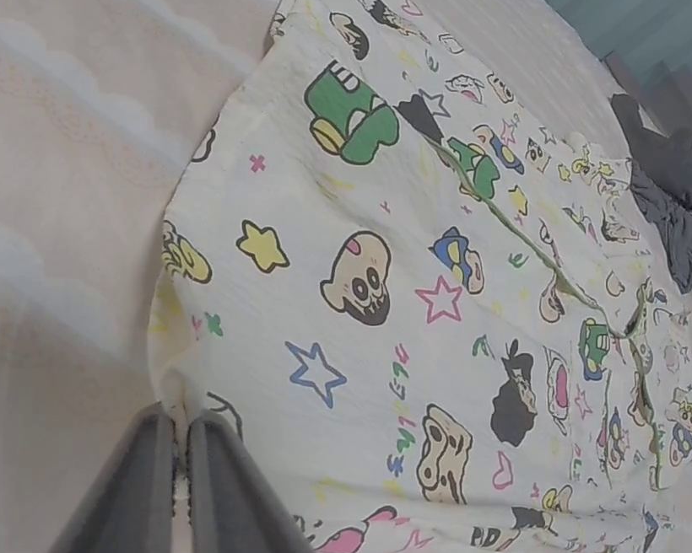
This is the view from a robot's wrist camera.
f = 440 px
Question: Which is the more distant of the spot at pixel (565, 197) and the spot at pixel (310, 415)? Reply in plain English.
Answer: Looks like the spot at pixel (565, 197).

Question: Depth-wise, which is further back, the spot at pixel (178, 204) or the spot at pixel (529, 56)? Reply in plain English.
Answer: The spot at pixel (529, 56) sits farther back.

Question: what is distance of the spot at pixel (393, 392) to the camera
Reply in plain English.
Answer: 18.2 centimetres.

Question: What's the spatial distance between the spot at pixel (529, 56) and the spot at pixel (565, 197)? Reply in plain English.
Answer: Around 33.4 centimetres.

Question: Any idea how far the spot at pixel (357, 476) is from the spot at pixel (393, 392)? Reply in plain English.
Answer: ~3.8 centimetres

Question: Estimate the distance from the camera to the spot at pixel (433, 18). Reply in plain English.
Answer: Roughly 41.7 centimetres from the viewpoint.

